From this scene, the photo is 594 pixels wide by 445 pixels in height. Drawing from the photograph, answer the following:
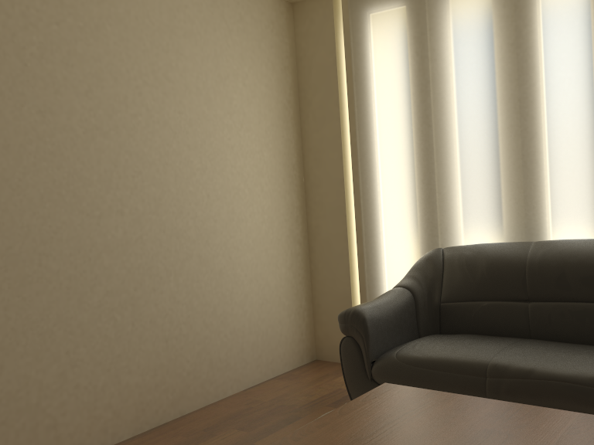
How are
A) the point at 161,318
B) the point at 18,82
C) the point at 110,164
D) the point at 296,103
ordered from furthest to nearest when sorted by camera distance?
the point at 296,103
the point at 161,318
the point at 110,164
the point at 18,82

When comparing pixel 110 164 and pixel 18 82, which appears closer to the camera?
pixel 18 82

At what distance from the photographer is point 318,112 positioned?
4849 mm

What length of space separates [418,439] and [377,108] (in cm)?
273

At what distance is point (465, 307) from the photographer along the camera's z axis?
3800mm

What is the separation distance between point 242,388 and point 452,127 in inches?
83.6

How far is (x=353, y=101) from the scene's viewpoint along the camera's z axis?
4666 mm

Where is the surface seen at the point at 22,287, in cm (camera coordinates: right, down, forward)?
(-130, 31, 324)

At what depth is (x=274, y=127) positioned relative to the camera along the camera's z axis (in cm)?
472

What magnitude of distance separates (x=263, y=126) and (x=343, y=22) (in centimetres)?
90

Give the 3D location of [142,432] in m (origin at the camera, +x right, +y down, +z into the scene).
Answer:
(-0.85, 1.16, 3.79)

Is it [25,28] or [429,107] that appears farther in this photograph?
[429,107]

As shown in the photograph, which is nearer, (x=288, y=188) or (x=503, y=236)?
(x=503, y=236)

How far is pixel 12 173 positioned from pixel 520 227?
278 centimetres

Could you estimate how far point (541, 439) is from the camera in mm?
2156

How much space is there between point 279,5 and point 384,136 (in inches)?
47.6

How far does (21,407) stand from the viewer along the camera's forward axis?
3228mm

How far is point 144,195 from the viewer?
382 centimetres

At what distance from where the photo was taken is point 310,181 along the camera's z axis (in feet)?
16.2

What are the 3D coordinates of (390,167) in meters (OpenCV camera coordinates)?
(0.61, -0.36, 4.51)

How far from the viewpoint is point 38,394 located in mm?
3299

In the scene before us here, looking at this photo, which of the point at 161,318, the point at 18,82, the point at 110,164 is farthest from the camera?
the point at 161,318

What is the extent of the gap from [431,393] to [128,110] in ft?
7.25
